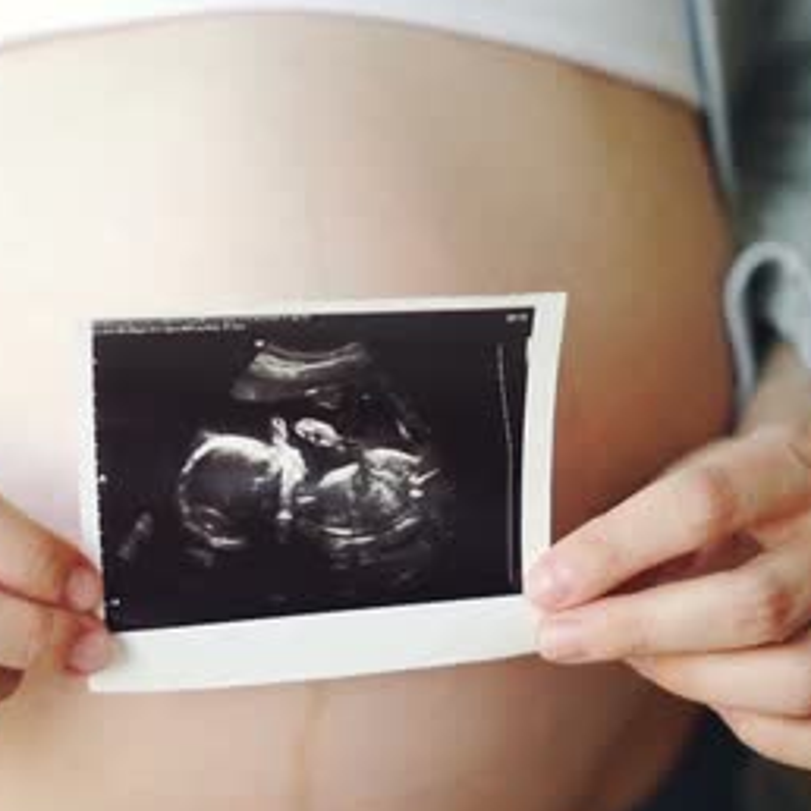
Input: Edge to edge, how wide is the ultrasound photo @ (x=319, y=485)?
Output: 4.3 in
